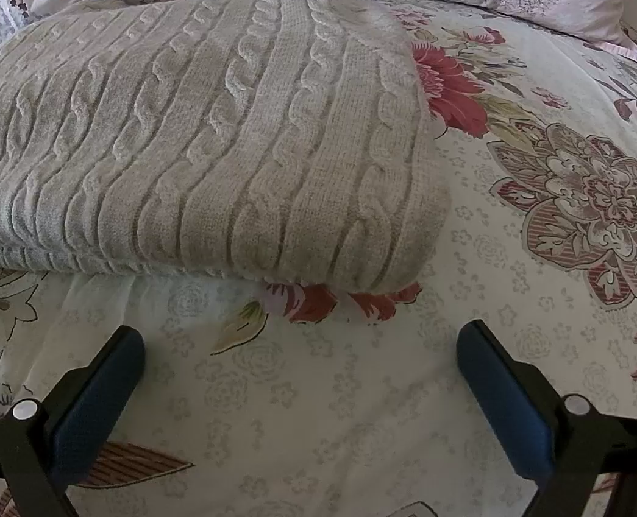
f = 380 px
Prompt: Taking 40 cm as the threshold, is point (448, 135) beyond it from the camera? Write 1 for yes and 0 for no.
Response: 0

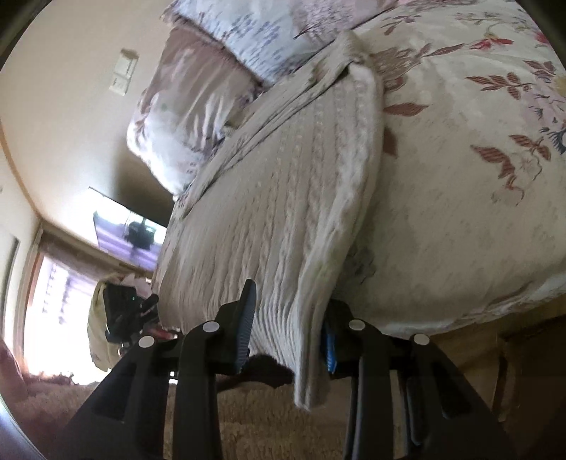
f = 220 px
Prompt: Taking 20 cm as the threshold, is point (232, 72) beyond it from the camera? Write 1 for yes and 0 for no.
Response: 1

